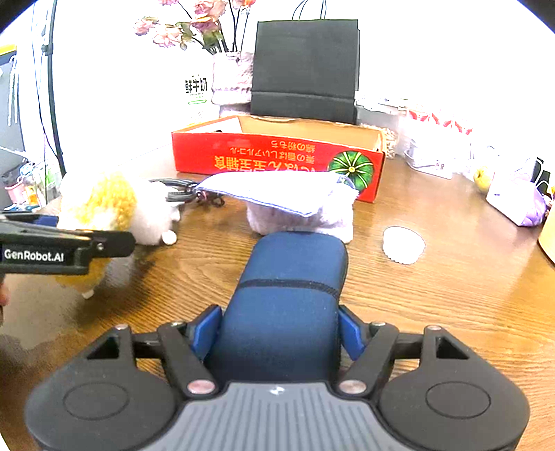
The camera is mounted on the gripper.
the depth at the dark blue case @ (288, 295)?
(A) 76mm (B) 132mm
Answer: B
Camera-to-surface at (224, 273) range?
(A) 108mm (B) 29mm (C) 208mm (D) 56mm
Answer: C
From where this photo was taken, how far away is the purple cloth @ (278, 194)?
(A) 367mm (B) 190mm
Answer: B
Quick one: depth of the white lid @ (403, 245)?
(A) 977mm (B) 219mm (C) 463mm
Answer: B
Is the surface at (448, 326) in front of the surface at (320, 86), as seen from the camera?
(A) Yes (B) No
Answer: A
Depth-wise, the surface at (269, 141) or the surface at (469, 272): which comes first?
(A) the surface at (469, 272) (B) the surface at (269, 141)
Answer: A
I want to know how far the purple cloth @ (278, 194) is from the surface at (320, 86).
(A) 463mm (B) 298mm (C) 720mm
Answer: A
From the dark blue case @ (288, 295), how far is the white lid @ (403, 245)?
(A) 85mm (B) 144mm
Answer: B
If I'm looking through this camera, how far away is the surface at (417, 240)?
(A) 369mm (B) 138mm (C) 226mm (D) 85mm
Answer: C
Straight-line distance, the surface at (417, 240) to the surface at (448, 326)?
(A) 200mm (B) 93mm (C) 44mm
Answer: B
